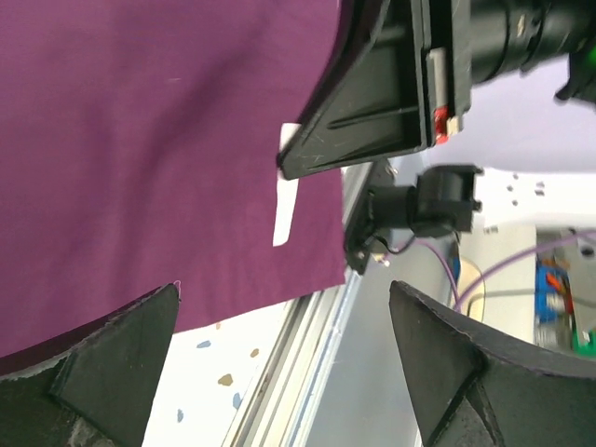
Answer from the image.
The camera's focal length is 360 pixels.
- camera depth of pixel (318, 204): 16.7 inches.
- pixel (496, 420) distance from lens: 2.8 inches.
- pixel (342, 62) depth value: 7.6 inches.
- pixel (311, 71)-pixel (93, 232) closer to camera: Pixel (93, 232).
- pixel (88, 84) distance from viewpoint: 8.4 inches.
